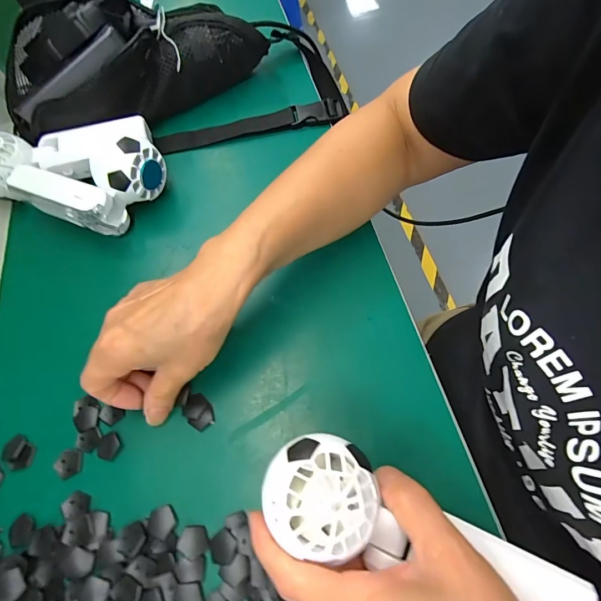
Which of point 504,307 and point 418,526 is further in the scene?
point 504,307

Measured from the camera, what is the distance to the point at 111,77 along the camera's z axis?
37.9 cm

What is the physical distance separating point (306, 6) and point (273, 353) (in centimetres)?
224.9

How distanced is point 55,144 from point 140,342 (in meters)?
0.28

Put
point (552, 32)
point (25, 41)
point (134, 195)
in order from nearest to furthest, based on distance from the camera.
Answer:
point (552, 32) < point (134, 195) < point (25, 41)

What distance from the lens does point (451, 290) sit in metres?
1.11

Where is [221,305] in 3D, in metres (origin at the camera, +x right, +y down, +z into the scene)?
(-0.050, 0.003, 0.234)

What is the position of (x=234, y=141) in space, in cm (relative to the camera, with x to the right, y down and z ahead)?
(-7.1, -17.1, 40.1)

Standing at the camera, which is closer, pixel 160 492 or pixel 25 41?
pixel 160 492

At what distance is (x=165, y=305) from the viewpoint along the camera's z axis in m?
0.23

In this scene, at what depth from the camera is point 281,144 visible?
40.6 cm

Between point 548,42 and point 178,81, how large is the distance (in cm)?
35.2

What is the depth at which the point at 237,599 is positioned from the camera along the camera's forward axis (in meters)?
0.22

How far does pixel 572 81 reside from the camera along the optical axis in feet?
0.58

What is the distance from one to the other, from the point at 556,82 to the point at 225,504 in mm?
308

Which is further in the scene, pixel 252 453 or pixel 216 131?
pixel 216 131

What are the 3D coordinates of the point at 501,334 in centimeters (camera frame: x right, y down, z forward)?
(11.0, 1.8, 20.4)

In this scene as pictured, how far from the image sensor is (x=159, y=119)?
0.42m

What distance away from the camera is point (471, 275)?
3.606ft

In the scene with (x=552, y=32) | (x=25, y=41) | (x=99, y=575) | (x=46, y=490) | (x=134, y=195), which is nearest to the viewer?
(x=552, y=32)

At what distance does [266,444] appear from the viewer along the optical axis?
265 millimetres

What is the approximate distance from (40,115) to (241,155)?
0.661 feet

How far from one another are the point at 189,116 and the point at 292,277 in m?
0.25
